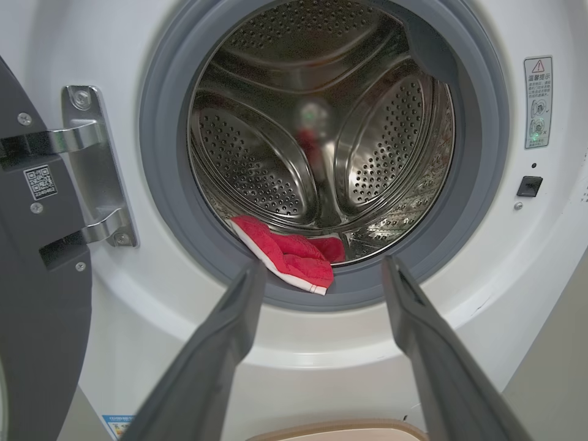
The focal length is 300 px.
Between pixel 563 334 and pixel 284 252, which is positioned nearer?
pixel 284 252

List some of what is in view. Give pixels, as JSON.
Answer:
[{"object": "grey ring", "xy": [332, 300]}]

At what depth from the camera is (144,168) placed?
0.267 meters

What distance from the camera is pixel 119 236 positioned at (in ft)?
0.976

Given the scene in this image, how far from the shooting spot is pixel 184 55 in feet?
0.733

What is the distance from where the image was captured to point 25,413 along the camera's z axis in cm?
22.7

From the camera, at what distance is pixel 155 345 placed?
1.143ft

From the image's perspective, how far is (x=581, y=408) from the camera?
49.3 cm

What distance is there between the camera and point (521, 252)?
30.3 centimetres

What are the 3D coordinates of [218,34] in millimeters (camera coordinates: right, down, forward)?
(-54, -133, 217)

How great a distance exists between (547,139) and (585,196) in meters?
0.075

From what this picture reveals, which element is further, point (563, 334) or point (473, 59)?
point (563, 334)

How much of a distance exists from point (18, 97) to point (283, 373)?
1.166ft

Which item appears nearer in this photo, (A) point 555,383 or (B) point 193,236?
(B) point 193,236

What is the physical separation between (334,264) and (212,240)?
6.21 inches

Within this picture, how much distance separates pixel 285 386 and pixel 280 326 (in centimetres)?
8.9

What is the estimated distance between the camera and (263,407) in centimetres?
40.8

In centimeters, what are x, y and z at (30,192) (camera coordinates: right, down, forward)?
(-16.8, -1.8, 20.6)
